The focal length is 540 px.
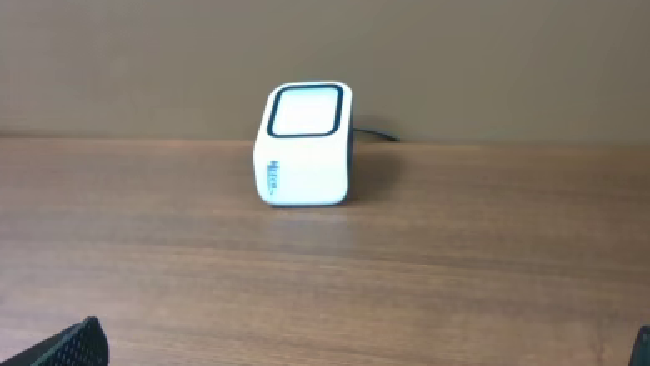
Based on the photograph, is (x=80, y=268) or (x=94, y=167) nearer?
(x=80, y=268)

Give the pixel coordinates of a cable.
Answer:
[375, 132]

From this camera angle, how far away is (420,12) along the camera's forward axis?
1.844 feet

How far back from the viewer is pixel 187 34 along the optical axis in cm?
64.9

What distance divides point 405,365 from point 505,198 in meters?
0.225

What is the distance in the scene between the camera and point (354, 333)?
369 millimetres

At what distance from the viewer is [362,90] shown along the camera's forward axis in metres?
0.624

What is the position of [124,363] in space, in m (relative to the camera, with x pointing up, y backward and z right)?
(-0.118, -0.371, -0.130)

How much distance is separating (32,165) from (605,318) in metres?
0.658

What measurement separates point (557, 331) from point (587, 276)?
0.067 metres

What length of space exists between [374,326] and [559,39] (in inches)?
14.35

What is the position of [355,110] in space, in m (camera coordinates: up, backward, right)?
(0.087, -0.640, 0.038)

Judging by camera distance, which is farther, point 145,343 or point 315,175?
point 315,175

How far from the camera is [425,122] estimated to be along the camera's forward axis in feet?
2.045

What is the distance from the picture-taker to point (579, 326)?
34.7 cm

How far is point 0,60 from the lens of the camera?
74.1cm

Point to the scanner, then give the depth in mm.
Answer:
(304, 147), 509 mm

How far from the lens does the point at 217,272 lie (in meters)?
0.451

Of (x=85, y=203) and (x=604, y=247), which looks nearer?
(x=604, y=247)
